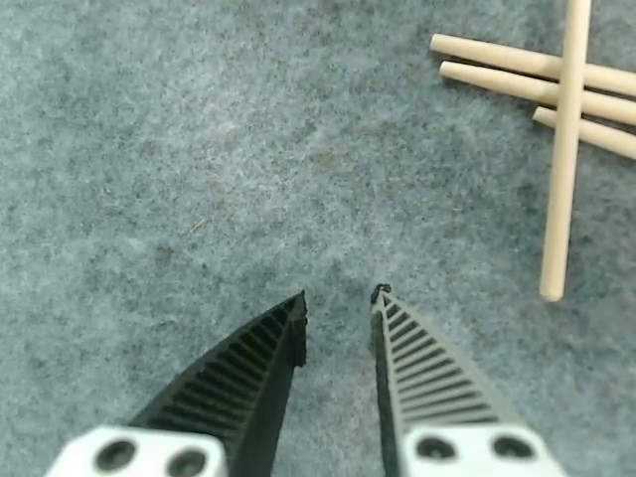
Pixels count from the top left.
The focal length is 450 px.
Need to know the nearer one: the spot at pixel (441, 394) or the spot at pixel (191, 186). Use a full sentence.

Of the spot at pixel (441, 394) and the spot at pixel (191, 186), the lower depth value goes to the spot at pixel (441, 394).

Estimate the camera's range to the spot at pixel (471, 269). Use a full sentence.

The picture puts the spot at pixel (471, 269) at a depth of 12.6 centimetres.

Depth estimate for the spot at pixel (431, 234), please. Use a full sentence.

The estimated depth of the spot at pixel (431, 234) from the camera is 12.8 centimetres.

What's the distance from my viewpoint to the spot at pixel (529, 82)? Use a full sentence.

The picture puts the spot at pixel (529, 82) at a depth of 12.5 centimetres.

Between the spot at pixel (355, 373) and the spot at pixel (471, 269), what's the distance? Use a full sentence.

The vector from the spot at pixel (355, 373) to the spot at pixel (471, 269) has a length of 4.4 centimetres.

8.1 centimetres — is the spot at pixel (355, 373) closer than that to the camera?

no

